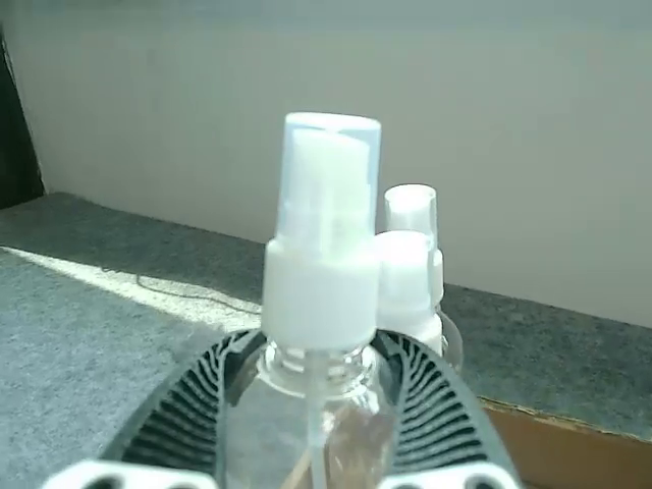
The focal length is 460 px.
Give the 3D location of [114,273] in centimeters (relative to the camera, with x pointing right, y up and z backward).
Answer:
(-20.2, -2.6, -41.7)

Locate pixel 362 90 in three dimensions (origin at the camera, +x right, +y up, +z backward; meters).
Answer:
(0.019, 0.123, -0.365)

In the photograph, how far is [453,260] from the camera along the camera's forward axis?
0.38 metres

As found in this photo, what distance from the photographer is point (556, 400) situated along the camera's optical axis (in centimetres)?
26.8

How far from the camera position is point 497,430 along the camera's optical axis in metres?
0.21

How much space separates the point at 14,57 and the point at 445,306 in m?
0.58

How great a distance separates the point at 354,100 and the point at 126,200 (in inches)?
12.92

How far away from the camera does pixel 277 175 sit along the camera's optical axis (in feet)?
1.43

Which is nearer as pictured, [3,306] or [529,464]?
[529,464]

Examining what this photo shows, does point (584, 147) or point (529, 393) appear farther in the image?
point (584, 147)

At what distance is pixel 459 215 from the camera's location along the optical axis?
366 mm

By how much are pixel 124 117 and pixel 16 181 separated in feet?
0.68

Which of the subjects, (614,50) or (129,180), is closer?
(614,50)

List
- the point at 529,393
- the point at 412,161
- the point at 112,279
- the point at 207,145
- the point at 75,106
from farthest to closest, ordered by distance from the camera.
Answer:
the point at 75,106 > the point at 207,145 > the point at 112,279 > the point at 412,161 > the point at 529,393

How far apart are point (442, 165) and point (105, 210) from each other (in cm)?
41.8

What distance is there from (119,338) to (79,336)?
3.0 centimetres

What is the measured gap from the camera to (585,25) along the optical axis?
0.28 metres

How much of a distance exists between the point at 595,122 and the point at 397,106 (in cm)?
13.7

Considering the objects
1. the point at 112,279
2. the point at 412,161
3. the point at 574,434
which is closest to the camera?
the point at 574,434

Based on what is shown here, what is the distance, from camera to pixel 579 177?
0.32 meters

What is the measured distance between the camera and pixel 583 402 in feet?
0.87

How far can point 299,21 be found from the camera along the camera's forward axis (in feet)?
1.21

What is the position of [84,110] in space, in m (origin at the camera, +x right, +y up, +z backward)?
(-0.291, 0.155, -0.528)
